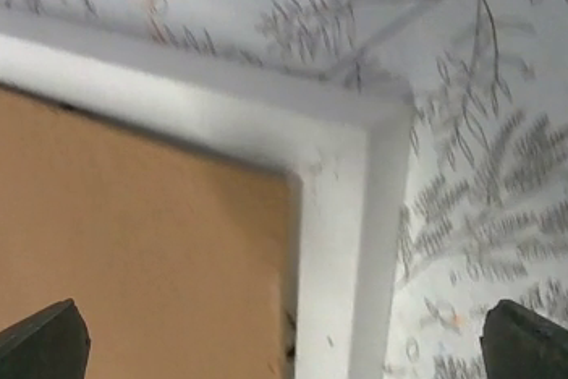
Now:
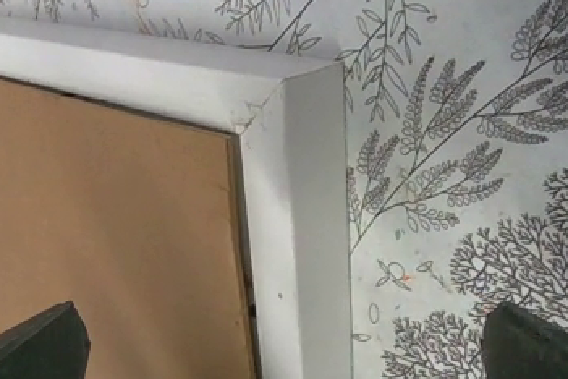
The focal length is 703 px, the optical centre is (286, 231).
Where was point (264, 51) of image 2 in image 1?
[317, 81]
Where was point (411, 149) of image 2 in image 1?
[483, 199]
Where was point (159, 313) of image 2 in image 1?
[171, 344]
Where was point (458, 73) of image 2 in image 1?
[550, 132]
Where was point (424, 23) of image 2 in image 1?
[518, 78]
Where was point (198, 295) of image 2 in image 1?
[227, 332]
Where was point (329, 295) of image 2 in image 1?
[371, 334]
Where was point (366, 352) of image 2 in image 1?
out of view
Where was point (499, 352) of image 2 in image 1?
on the gripper
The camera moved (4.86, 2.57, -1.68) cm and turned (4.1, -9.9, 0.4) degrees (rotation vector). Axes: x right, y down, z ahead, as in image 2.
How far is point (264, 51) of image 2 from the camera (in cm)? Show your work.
In image 1: (317, 81)
Lens distortion: small
With the camera's turn undone = (317, 81) rotated by (-4.1, 9.9, -0.4) degrees = (439, 130)
Disparity in x = 439 - 264 = 175 px
Pixels from centre = 439 - 286 = 153 px
Depth = (focal length * move right - pixels from centre * move ahead) / disparity = (703 * 4.86 - 153 * (-1.68)) / 175 = (3416.58 - (-257.04)) / 175 = 3673.62 / 175 = 21.0 cm
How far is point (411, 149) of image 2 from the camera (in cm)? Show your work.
In image 1: (483, 199)
Lens distortion: small
With the camera's turn undone = (483, 199) rotated by (-4.1, 9.9, -0.4) degrees = (622, 247)
Disparity in x = 622 - 411 = 211 px
Pixels from centre = 622 - 286 = 336 px
Depth = (focal length * move right - pixels from centre * move ahead) / disparity = (703 * 4.86 - 336 * (-1.68)) / 211 = (3416.58 - (-564.48)) / 211 = 3981.06 / 211 = 18.9 cm
